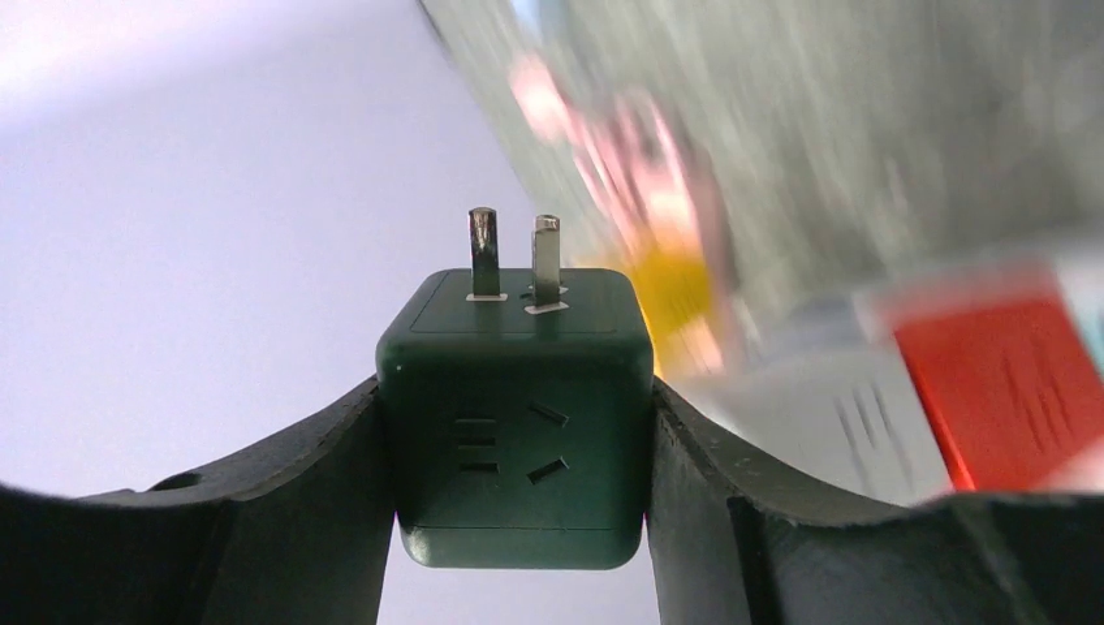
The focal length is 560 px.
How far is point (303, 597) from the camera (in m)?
0.083
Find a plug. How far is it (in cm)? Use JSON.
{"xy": [516, 345], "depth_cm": 10.8}
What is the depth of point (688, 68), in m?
0.333
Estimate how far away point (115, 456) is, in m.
0.584
